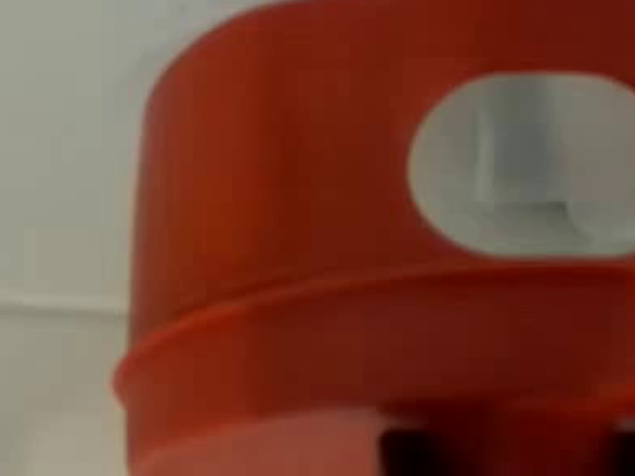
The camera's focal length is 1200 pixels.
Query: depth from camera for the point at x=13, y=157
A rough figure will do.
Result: Maybe 0.27 metres.
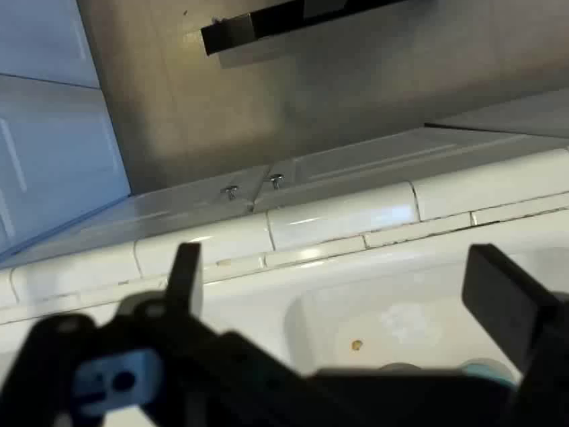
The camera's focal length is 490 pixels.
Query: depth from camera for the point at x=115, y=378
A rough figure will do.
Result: Maybe 0.11 metres.
